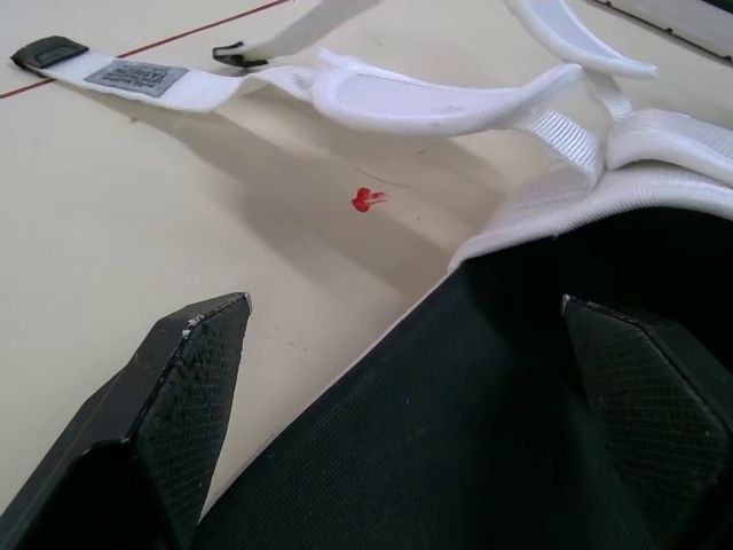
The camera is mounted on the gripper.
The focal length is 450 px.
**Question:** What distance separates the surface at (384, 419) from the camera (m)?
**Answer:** That's 0.093 m.

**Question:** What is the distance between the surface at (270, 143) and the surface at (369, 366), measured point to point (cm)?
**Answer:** 10.7 cm

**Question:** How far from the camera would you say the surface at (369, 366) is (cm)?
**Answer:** I'd say 9.9 cm.

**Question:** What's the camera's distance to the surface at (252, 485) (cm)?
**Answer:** About 8.2 cm from the camera.

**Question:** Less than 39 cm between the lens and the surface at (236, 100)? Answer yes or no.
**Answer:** yes

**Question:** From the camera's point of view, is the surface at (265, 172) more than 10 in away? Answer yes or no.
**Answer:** no

